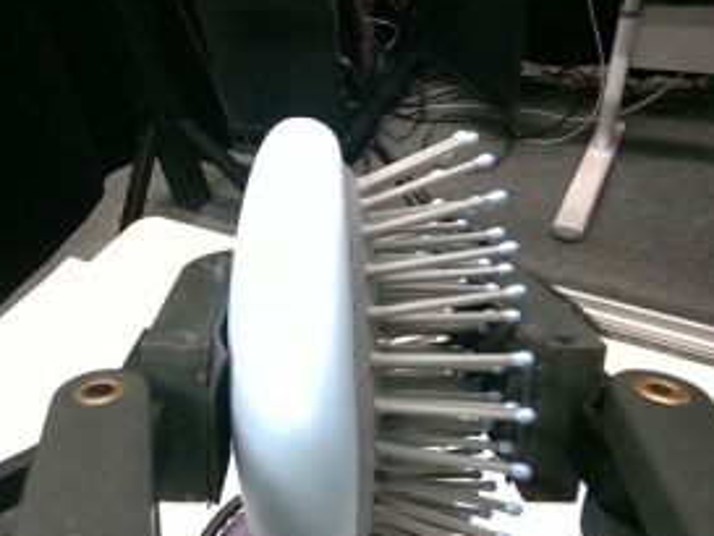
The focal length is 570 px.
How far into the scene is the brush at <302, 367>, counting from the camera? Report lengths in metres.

0.07 m, roughly.

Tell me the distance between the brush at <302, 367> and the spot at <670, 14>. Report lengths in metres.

Estimated: 1.54 m.

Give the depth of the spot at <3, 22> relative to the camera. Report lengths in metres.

Maybe 1.04 m.

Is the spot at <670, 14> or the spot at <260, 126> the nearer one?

The spot at <670, 14>.

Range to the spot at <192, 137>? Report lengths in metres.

About 1.44 m.

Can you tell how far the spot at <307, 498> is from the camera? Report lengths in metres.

It's 0.07 m away.

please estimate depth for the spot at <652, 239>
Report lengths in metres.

Depth: 1.38 m.

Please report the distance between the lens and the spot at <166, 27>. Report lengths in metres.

Roughly 1.32 m.

